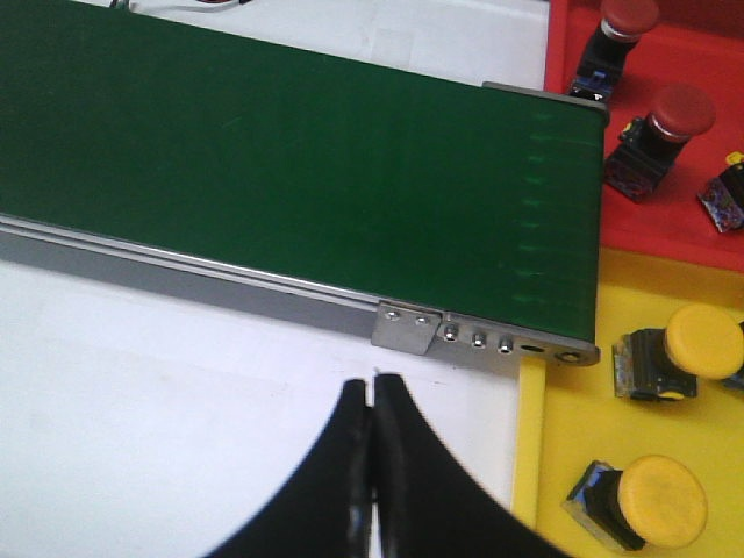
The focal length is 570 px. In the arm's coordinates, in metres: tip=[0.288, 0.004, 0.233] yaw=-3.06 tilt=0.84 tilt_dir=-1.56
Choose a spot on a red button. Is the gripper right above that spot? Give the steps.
Red button: at (621, 18)
Going straight down, the gripper lands at: (355, 511)
Error right in the picture ~ 0.171 m
Error up in the picture ~ 0.285 m
Picture right, in the arm's axes = (cos(yaw), sin(yaw)) = (cos(-3.06), sin(-3.06)) = (-0.997, -0.082)
Picture up, in the arm's axes = (-sin(yaw), cos(yaw)) = (0.082, -0.997)
Move = error right * picture right + error up * picture up = 0.171 * (-0.997, -0.082) + 0.285 * (0.082, -0.997) = (-0.147, -0.298) m
Goal = tip + move = (0.288, 0.004) + (-0.147, -0.298) = (0.141, -0.294) m
Length of the move = sqrt((-0.147)**2 + (-0.298)**2) = 0.332 m
Lined up (within 0.02 m)? 0.332 >= 0.02, so no
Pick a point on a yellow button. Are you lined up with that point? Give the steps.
Yellow button: at (663, 500)
Going straight down, the gripper lands at: (355, 511)
Error right in the picture ~ 0.130 m
Error up in the picture ~ -0.003 m
Picture right, in the arm's axes = (cos(yaw), sin(yaw)) = (cos(-3.06), sin(-3.06)) = (-0.997, -0.082)
Picture up, in the arm's axes = (-sin(yaw), cos(yaw)) = (0.082, -0.997)
Move = error right * picture right + error up * picture up = 0.130 * (-0.997, -0.082) + (-0.003) * (0.082, -0.997) = (-0.130, -0.008) m
Goal = tip + move = (0.288, 0.004) + (-0.130, -0.008) = (0.158, -0.004) m
Length of the move = sqrt((-0.130)**2 + (-0.008)**2) = 0.130 m
Lined up (within 0.02 m)? 0.130 >= 0.02, so no
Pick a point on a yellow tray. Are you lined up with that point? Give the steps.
Yellow tray: at (587, 423)
Going straight down, the gripper lands at: (355, 511)
Error right in the picture ~ 0.136 m
Error up in the picture ~ 0.045 m
Picture right, in the arm's axes = (cos(yaw), sin(yaw)) = (cos(-3.06), sin(-3.06)) = (-0.997, -0.082)
Picture up, in the arm's axes = (-sin(yaw), cos(yaw)) = (0.082, -0.997)
Move = error right * picture right + error up * picture up = 0.136 * (-0.997, -0.082) + 0.045 * (0.082, -0.997) = (-0.132, -0.056) m
Goal = tip + move = (0.288, 0.004) + (-0.132, -0.056) = (0.156, -0.052) m
Length of the move = sqrt((-0.132)**2 + (-0.056)**2) = 0.143 m
Lined up (within 0.02 m)? 0.143 >= 0.02, so no
